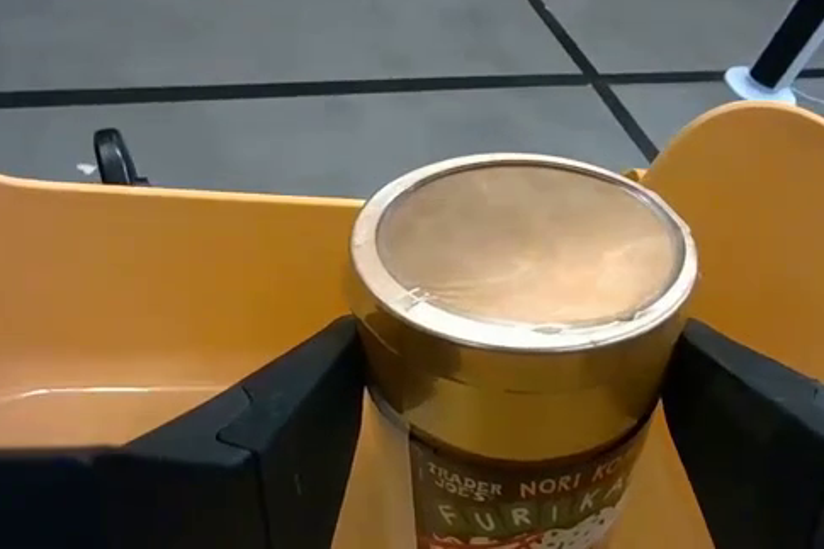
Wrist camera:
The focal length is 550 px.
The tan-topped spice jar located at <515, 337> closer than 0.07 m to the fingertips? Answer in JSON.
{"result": true}
